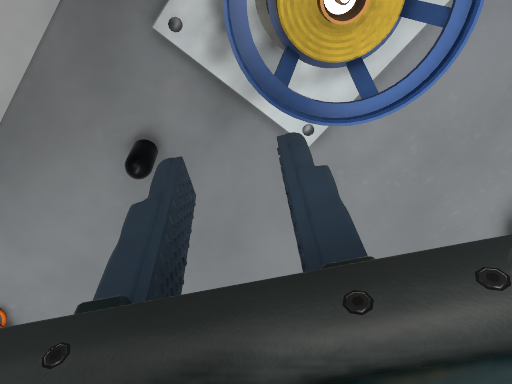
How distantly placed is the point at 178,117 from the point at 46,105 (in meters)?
0.084

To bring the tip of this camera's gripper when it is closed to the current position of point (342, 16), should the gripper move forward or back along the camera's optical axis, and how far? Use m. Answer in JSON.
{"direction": "forward", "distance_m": 0.023}

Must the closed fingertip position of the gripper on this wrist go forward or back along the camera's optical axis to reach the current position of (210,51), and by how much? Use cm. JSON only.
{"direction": "forward", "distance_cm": 6.7}

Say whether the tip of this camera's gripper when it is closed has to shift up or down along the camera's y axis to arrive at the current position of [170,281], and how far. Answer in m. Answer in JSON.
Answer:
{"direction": "down", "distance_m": 0.035}

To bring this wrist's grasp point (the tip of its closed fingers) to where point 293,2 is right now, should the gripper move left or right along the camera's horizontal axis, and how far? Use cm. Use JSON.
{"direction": "right", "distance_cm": 2.5}

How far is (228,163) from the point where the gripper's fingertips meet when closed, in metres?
0.121

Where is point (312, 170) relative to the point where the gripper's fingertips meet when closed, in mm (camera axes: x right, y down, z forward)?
(26, 3, -35)

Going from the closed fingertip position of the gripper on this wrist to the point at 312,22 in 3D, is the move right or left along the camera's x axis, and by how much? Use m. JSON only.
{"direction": "right", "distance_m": 0.035}

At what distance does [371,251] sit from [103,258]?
230 mm

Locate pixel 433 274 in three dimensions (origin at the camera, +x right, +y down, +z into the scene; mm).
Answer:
(29, 13, 60)

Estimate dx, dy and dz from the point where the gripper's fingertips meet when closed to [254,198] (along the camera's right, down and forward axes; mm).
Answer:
(8, 15, 138)

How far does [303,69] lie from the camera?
22.8 cm

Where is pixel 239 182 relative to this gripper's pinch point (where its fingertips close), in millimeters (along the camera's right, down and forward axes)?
(-4, 3, 129)

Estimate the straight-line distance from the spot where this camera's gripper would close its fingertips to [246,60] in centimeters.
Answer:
4.9

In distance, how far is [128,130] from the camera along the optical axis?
0.254m

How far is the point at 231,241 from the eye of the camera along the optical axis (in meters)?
0.312

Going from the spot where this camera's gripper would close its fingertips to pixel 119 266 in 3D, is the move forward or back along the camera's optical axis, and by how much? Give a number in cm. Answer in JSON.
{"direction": "back", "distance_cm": 5.5}

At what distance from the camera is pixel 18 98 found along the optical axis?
0.238 meters

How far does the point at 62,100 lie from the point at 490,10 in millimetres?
271

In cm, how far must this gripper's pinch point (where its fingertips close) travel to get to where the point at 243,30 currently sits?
5.8
